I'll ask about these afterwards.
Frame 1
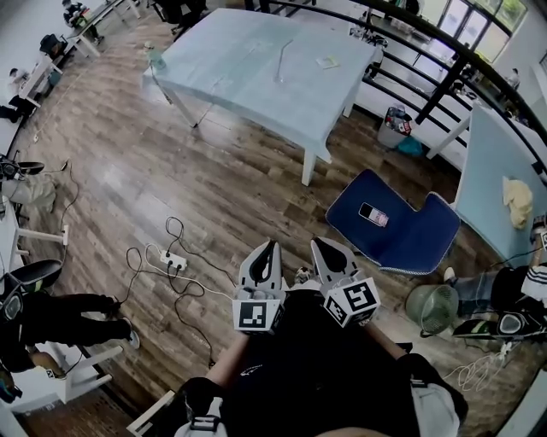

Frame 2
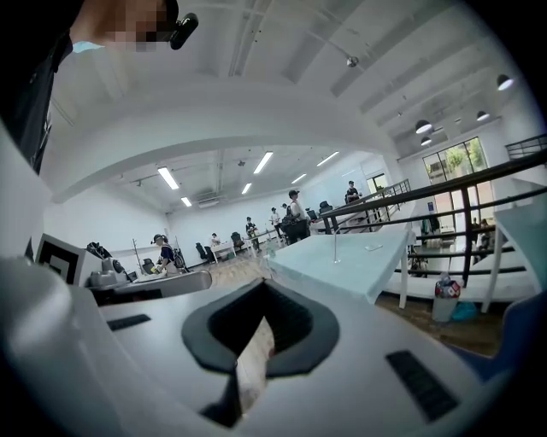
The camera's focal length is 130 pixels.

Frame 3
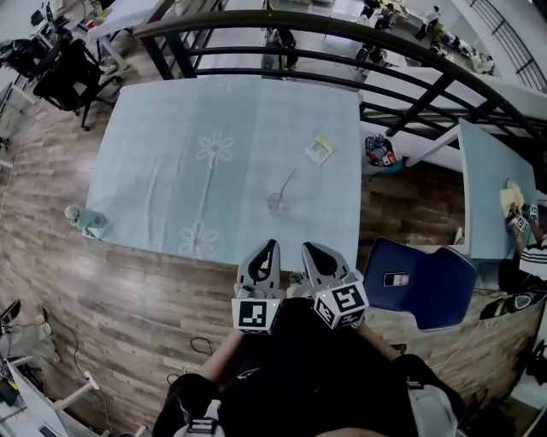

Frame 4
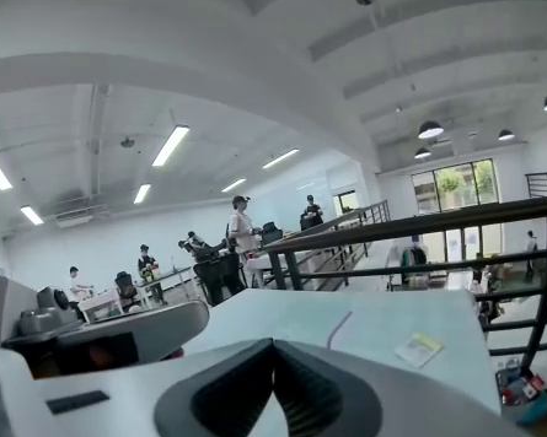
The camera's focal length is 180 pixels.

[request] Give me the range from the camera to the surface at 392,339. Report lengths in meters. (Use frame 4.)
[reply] 0.38 metres
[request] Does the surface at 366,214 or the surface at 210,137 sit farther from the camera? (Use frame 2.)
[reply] the surface at 366,214
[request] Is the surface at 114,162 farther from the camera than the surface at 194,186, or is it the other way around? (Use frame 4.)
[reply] the surface at 194,186
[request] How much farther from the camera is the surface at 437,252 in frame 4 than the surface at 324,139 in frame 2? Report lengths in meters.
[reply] 3.80 metres
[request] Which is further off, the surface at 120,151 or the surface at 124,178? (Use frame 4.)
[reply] the surface at 124,178
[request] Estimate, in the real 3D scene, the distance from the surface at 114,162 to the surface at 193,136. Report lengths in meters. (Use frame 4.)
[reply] 1.83 metres
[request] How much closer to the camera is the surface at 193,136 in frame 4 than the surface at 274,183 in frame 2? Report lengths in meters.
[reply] 2.20 metres
